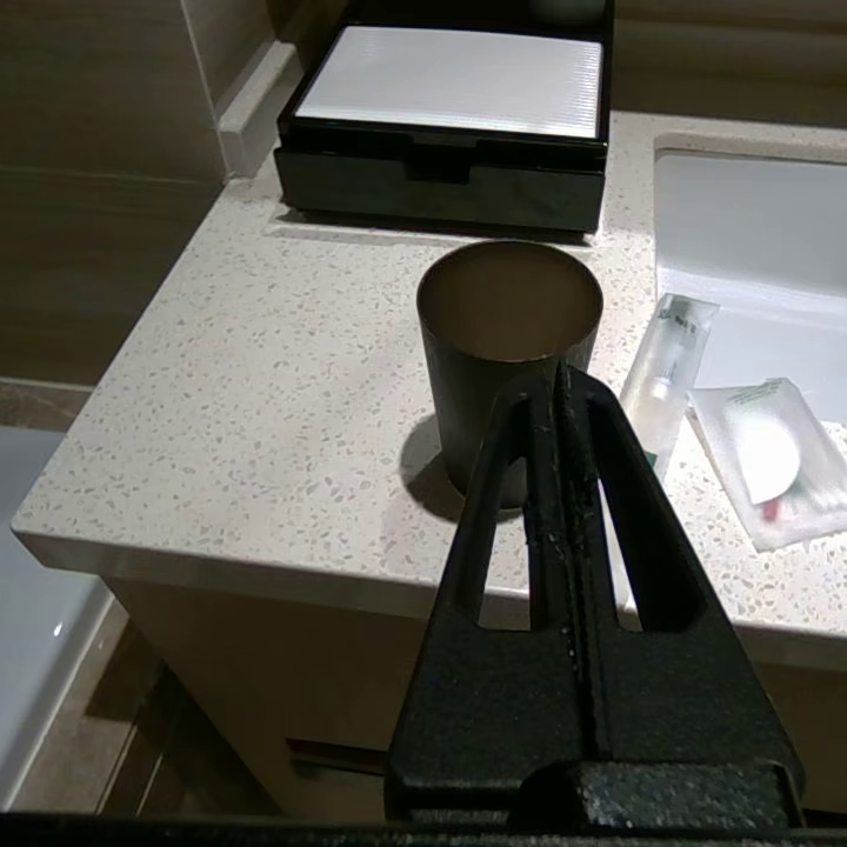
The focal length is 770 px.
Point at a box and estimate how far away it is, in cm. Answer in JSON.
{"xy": [446, 131], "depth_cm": 49.8}
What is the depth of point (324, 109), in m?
0.509
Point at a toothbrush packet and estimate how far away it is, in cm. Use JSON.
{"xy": [665, 369], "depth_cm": 43.9}
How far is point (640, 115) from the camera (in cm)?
65.6
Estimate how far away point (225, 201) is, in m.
0.548
